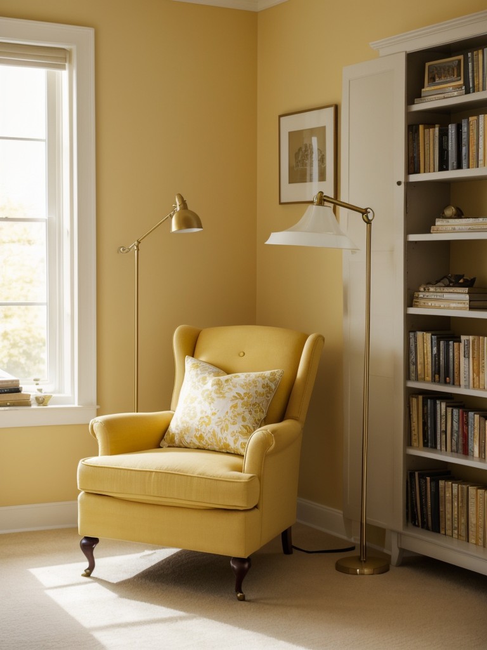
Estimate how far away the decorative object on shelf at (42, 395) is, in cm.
386.3
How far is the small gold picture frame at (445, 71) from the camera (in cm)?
310.9
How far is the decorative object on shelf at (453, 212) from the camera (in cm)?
316.8
